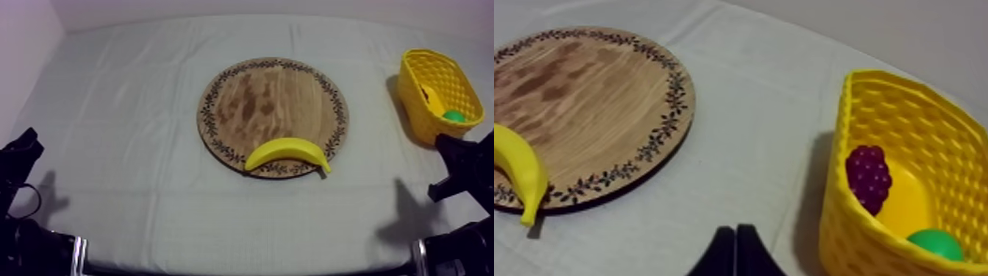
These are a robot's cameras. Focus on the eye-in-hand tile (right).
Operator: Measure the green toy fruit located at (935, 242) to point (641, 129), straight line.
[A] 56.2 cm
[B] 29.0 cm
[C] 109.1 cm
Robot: B
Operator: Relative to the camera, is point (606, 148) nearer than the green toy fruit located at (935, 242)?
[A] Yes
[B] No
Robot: B
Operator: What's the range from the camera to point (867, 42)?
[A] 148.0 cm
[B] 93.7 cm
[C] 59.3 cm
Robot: C
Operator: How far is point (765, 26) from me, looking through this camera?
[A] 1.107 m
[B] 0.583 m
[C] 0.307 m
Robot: B
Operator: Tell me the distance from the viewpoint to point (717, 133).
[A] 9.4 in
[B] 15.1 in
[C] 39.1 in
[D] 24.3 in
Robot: B
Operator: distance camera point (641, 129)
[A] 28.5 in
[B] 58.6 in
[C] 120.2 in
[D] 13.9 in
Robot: D
